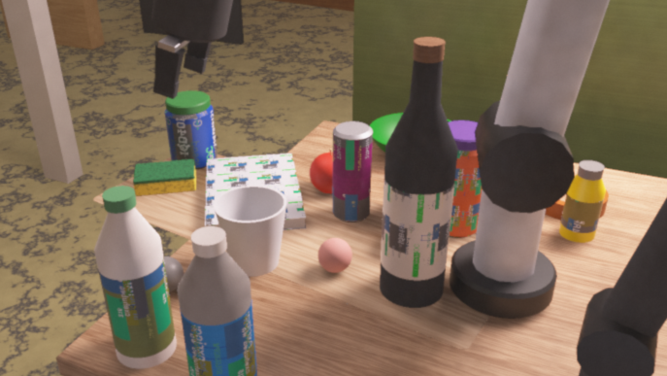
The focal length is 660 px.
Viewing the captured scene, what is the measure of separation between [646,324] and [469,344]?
235 mm

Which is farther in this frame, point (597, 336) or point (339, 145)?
point (339, 145)

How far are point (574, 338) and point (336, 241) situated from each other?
28.6cm

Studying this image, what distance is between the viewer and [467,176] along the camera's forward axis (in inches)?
33.01

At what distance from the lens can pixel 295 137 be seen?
2672mm

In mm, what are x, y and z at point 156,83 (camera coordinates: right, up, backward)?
(-159, 94, -584)

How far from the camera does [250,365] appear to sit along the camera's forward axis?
0.62 meters

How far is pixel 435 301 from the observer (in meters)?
0.77

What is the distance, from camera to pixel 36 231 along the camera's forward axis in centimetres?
204.9

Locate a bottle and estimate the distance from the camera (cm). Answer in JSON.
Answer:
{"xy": [583, 203], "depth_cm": 85.5}

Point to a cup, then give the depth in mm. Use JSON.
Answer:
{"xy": [252, 236], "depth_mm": 772}

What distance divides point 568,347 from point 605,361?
0.20 meters

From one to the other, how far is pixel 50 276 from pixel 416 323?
4.699 feet

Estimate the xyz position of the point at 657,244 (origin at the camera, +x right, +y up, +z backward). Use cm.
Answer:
(22.8, -4.0, -47.5)

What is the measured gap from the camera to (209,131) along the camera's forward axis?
104.4 centimetres

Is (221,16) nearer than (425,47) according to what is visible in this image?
Yes

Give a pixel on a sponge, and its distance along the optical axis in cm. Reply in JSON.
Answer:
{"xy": [164, 177], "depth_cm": 98.3}

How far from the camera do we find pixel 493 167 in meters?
0.67

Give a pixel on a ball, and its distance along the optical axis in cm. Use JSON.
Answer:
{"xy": [335, 255], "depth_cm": 79.5}

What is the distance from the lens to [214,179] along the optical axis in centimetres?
99.6
